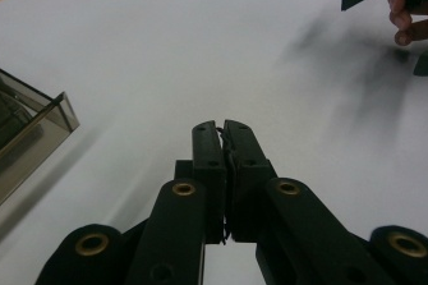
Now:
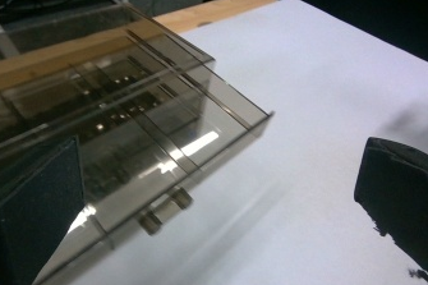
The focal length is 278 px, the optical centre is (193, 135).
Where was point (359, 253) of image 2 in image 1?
hidden
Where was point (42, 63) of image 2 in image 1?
out of view
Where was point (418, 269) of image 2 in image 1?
hidden
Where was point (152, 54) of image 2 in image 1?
out of view
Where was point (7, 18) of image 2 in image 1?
out of view
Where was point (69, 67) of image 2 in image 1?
out of view
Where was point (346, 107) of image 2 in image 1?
[245, 32]
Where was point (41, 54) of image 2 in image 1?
out of view
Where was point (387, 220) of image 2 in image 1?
on the gripper
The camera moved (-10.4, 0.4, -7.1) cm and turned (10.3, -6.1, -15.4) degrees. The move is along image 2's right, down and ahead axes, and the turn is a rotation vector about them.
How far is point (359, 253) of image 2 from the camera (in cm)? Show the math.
Same point in image 1: hidden, so can't triangulate
Depth by eye ≈ 25.3 cm
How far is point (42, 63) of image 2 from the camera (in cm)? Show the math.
Same point in image 1: out of view, so can't triangulate
Depth by eye ≈ 27.5 cm
